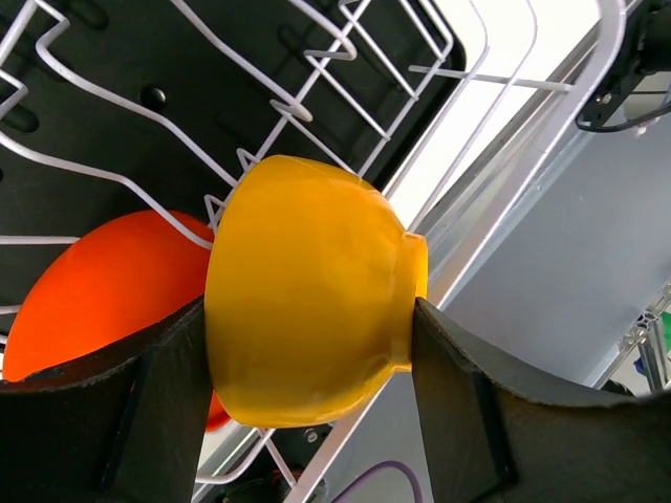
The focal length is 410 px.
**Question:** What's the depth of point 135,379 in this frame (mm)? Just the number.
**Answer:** 81

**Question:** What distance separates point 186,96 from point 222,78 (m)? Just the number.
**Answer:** 0.023

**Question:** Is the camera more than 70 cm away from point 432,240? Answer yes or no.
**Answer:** no

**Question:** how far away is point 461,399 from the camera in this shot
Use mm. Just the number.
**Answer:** 85

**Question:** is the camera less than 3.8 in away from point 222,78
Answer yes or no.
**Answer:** no

